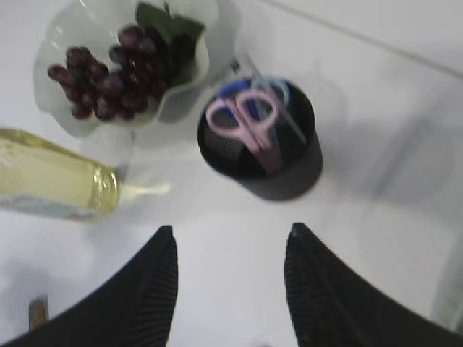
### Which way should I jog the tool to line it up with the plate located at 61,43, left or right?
left

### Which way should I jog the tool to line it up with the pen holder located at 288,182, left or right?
right

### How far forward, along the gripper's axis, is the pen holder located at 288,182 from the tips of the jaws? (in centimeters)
13.6 cm

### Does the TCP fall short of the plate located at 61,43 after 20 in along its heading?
no

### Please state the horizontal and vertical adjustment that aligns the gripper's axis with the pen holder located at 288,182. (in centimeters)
right 4.7 cm, then down 5.3 cm

